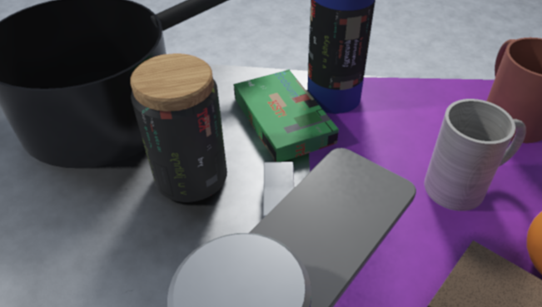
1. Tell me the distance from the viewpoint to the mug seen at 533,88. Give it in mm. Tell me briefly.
About 541 mm.
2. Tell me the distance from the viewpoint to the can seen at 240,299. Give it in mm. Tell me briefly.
About 281 mm.
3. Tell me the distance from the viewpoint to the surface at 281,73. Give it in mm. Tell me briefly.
About 664 mm.
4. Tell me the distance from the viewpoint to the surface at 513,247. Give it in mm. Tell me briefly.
About 485 mm.
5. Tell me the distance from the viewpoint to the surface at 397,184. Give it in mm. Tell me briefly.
About 388 mm.
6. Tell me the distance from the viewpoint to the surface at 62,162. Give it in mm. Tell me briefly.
About 573 mm.
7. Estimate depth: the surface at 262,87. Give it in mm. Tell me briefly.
Maybe 642 mm.
